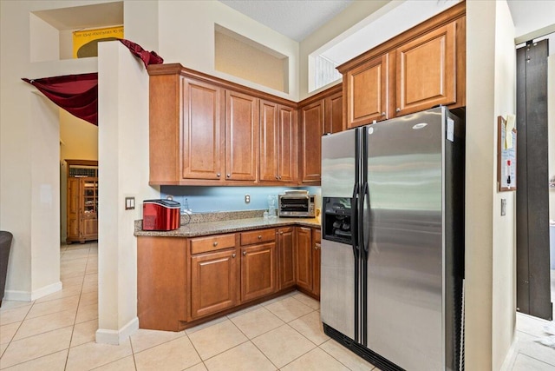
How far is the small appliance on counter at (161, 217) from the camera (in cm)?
222.1
